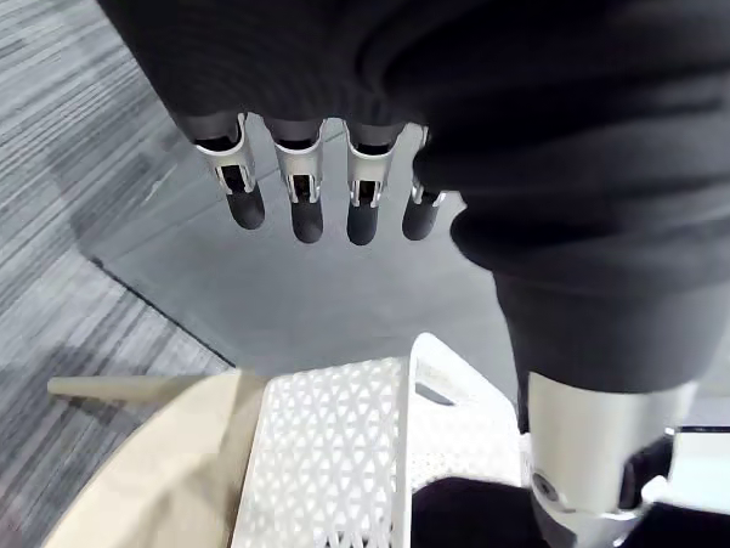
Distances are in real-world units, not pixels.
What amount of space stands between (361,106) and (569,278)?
5.6 cm

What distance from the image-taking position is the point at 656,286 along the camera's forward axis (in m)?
0.059

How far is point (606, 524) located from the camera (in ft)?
0.329

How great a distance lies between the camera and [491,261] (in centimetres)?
7.3

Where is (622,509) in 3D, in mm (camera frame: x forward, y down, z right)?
(96, 65, 71)

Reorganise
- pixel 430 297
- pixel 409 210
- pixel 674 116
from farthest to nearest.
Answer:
pixel 430 297, pixel 409 210, pixel 674 116

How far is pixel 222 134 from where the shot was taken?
0.127m

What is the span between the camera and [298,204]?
0.173 m

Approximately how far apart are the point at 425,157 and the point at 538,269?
0.030 metres

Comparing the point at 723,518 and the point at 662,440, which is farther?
the point at 723,518

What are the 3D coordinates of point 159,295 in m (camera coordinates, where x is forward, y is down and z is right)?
(0.670, 0.040, -0.364)

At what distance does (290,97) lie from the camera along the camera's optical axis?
0.267 ft

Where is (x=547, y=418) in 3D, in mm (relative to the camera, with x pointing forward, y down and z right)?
(91, 37, 47)

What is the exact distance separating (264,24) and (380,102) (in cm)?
2.5

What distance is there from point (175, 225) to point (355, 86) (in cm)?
52.9

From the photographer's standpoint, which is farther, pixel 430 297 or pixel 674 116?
pixel 430 297

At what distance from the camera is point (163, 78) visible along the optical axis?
0.081 m

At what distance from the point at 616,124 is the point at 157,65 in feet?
0.276

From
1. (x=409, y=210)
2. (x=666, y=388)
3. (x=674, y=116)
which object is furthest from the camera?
(x=409, y=210)

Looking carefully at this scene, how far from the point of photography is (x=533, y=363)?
0.085 metres

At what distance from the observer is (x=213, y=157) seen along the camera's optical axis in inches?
5.66

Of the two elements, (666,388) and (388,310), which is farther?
(388,310)

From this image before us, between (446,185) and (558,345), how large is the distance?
4.1 cm
